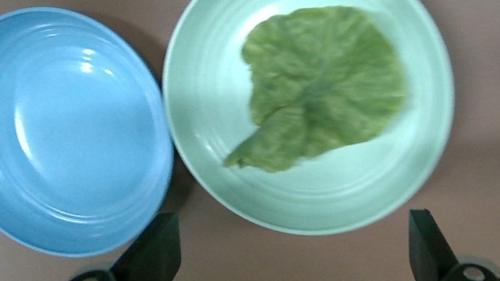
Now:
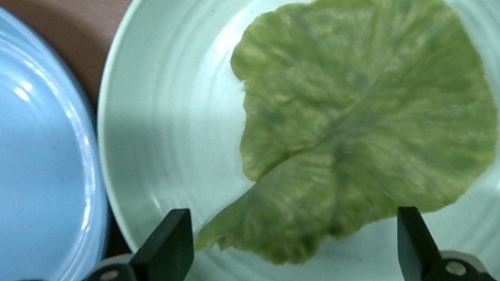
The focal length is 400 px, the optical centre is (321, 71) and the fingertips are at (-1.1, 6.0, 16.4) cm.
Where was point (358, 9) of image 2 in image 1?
[317, 18]
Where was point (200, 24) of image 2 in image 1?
[220, 29]
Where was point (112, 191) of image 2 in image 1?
[175, 135]
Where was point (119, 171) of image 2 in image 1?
[178, 122]
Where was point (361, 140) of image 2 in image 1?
[321, 99]
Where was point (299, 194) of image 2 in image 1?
[283, 131]
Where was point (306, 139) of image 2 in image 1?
[289, 99]
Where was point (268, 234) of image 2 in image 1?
[265, 155]
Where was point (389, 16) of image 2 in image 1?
[335, 23]
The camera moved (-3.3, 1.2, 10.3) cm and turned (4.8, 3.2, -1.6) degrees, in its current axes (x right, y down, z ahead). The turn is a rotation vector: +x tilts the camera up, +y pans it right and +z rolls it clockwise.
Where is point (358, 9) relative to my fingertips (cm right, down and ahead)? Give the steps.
Match in image 1: (317, 18)
Lens distortion: small
Without the rotation = (317, 18) rotated by (-4.8, -3.2, 1.6) degrees = (296, 51)
Disparity in x = 296 - 358 = -62 px
Pixels from centre = 296 - 321 = -25 px
Depth = (focal length * move right - pixels from centre * move ahead) / disparity = (400 * (-3.3) - (-25) * 10.3) / (-62) = (-1320 - (-257.5)) / (-62) = -1062.5 / (-62) = 17.1 cm
Right of the camera = (x - centre x) * depth / focal length = (358 - 321) * 17.1 / 400 = 1.6 cm
Down from the camera = (y - centre y) * depth / focal length = (9 - 71) * 17.1 / 400 = -2.7 cm
Offset = (right, down, depth) - fingertips = (1.6, -2.7, 17.1) - (-1.1, 6.0, 16.4) = (2.7, -8.7, 0.7) cm
Between the fingers? no
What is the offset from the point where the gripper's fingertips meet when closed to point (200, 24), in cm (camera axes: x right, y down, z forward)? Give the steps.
Match in image 1: (220, 29)
Lens distortion: small
Without the rotation = (220, 29) rotated by (-4.8, -3.2, 1.6) degrees = (197, 59)
Disparity in y = 59 - 24 = 35 px
Pixels from centre = 59 - 71 = -12 px
Depth = (focal length * move down - pixels from centre * move ahead) / disparity = (400 * 1.2 - (-12) * 10.3) / 35 = (480 - (-123.6)) / 35 = 603.6 / 35 = 17.2 cm
Right of the camera = (x - centre x) * depth / focal length = (200 - 321) * 17.2 / 400 = -5.2 cm
Down from the camera = (y - centre y) * depth / focal length = (24 - 71) * 17.2 / 400 = -2.0 cm
Offset = (right, down, depth) - fingertips = (-5.2, -2.0, 17.2) - (-1.1, 6.0, 16.4) = (-4.1, -8.0, 0.8) cm
Between the fingers? no
